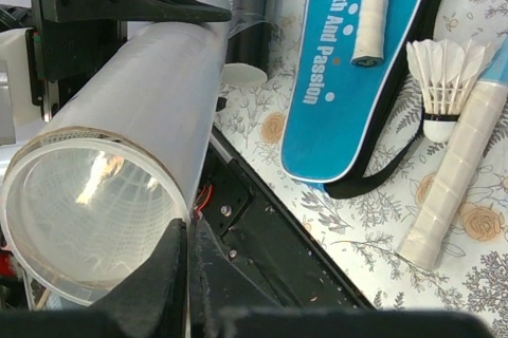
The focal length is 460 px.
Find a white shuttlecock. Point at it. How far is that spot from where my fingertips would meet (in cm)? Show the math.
Where the fingertips would meet: pixel (189, 225), depth ≈ 14.9 cm
White shuttlecock: pixel (447, 63), depth ≈ 36.2 cm
Forward = object depth - fingertip depth = 36.2 - 14.9 = 21.3 cm
Right of the fingertips ≈ 20.4 cm
Down from the fingertips ≈ -10.2 cm
Total distance = √(forward² + right² + down²) = √(21.3² + 20.4² + (-10.2)²) = 31.2 cm
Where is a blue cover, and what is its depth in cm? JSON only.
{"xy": [331, 106], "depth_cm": 48.5}
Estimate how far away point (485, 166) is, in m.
0.369
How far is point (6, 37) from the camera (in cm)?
27.5
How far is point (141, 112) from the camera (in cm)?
15.3
